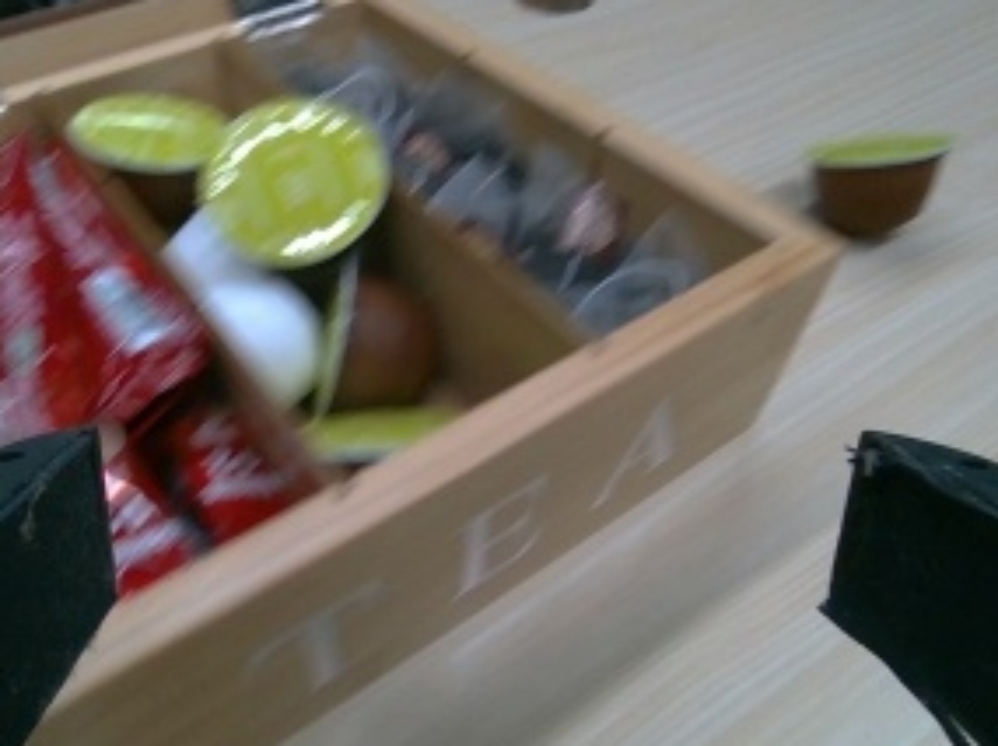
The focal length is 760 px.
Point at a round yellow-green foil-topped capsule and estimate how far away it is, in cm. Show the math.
Location: (292, 187)
Edges: (232, 243), (359, 117)
Size in the image = sqrt((359 - 232)^2 + (243 - 117)^2) = 179 px
True size ≈ 5.4 cm
Distance from the camera = focal length * true size / size in the image = 760 * 5.4 / 179 = 22.9 cm
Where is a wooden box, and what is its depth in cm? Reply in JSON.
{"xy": [236, 653], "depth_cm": 15.0}
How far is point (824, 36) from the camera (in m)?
0.45
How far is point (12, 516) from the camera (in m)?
0.07
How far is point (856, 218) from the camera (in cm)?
31.2
